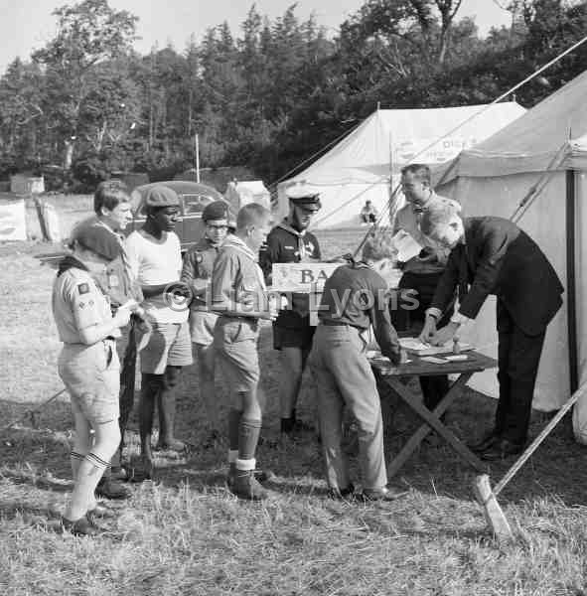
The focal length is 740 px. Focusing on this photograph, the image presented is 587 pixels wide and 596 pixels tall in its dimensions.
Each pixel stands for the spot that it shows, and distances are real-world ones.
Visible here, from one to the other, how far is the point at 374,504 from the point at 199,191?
15750 millimetres

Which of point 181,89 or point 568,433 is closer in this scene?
point 568,433

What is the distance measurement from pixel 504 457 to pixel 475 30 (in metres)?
57.7

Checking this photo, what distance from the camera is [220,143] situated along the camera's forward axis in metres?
59.9

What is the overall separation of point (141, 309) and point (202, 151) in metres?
52.4

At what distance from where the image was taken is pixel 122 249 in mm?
3820

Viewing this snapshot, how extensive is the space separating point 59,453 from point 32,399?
4.66 feet

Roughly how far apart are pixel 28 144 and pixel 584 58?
48139 mm

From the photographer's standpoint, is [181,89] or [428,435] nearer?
[428,435]

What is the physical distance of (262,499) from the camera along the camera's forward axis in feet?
12.9

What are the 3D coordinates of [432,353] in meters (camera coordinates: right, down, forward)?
(0.80, 0.32, 4.24)

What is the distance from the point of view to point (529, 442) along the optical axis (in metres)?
4.79

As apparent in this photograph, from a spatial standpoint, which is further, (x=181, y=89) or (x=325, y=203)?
(x=181, y=89)

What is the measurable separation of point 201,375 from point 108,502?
4.29ft

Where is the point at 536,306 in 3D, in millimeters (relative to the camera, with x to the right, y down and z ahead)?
(1446, 50, 4375)

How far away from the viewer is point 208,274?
15.8 feet

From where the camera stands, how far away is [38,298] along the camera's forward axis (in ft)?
39.0

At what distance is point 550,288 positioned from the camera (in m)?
4.41

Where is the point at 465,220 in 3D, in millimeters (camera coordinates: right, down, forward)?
(1027, -466, 4402)

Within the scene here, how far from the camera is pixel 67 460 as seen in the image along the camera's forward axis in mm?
4750

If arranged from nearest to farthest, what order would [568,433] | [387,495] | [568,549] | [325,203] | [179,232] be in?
[568,549] < [387,495] < [568,433] < [179,232] < [325,203]

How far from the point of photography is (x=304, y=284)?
4.66 m

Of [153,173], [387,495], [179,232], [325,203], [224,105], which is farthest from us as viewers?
[224,105]
